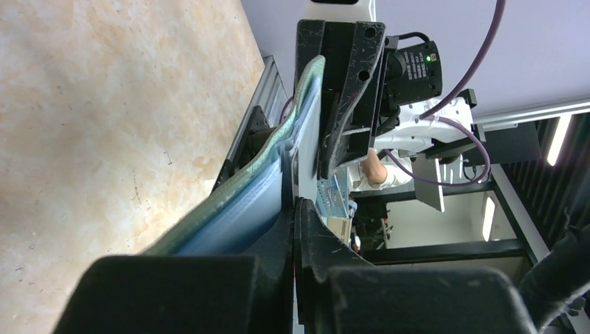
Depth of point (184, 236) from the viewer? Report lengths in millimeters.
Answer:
The depth is 88mm.
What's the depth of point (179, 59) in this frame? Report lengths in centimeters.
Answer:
37.6cm, roughly.
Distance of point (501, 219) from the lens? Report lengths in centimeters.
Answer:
Its depth is about 426.8cm.
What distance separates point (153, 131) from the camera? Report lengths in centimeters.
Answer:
That's 31.3cm.
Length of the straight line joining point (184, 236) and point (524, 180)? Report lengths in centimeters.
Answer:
They're about 513.9cm apart.
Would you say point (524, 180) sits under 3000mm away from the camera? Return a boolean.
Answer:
False
